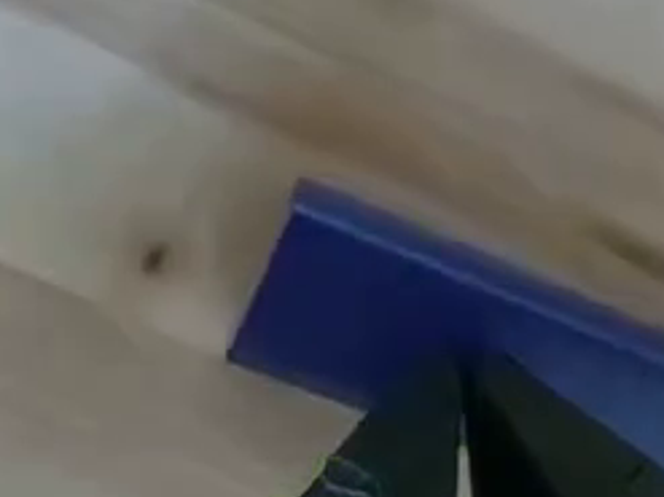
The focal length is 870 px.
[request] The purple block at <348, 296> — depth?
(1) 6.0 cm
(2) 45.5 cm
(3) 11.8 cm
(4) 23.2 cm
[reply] 3
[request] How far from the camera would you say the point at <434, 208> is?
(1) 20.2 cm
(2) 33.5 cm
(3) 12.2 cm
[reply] 3
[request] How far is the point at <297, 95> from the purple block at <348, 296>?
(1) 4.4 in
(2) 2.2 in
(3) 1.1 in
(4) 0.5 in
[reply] 3
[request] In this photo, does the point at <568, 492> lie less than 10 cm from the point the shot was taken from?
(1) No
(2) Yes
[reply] 2
